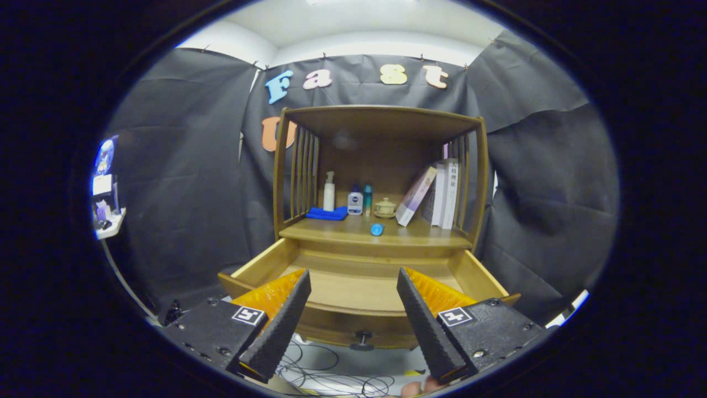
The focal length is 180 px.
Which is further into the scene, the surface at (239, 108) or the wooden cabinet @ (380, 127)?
surface at (239, 108)
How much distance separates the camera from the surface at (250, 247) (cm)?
112.9
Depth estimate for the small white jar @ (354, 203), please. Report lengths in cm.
70.9
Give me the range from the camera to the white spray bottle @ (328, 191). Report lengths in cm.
71.9
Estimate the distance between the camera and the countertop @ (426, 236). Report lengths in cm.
46.1
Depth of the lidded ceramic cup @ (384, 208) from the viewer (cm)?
66.4
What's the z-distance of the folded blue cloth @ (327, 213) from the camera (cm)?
62.5
